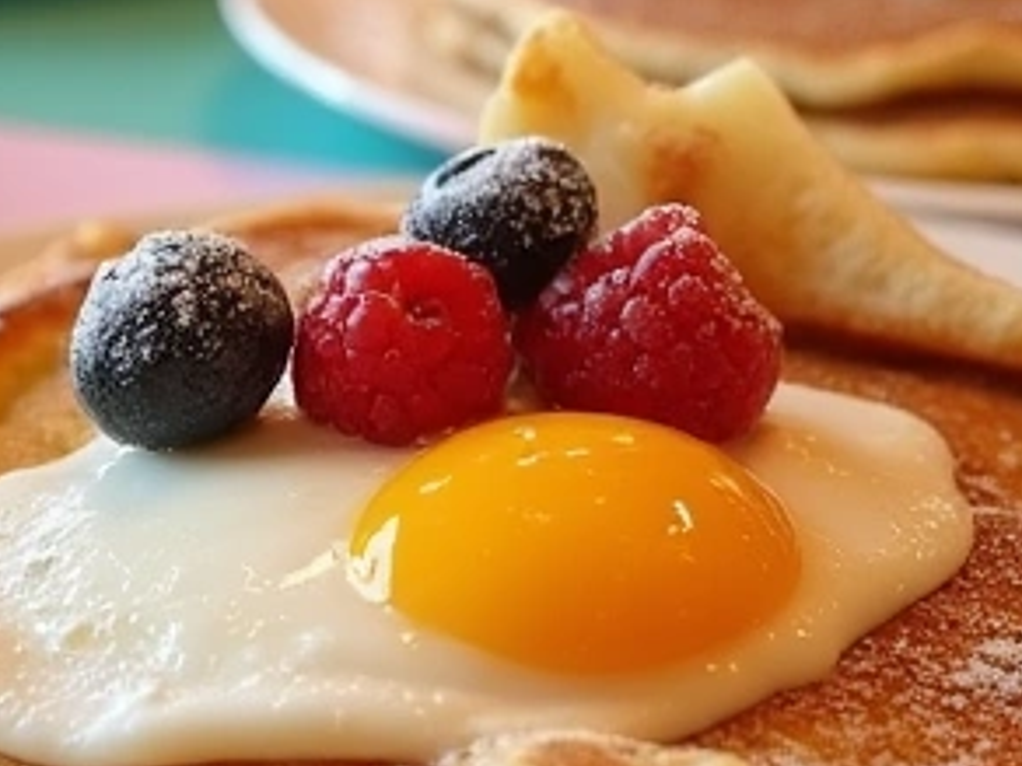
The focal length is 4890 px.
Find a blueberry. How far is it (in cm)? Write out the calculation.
Pixel: (183, 341)
Edges: (92, 417), (267, 264)
Apparent size = sqrt((267 - 92)^2 + (417 - 264)^2) = 232 px
True size ≈ 1.8 cm
Distance from the camera = focal length * true size / apparent size = 4890 * 1.8 / 232 = 37.9 cm
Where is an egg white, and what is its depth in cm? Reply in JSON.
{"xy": [327, 666], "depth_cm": 36.0}
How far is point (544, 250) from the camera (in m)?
0.394
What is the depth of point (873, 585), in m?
0.375
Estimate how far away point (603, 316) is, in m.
0.385
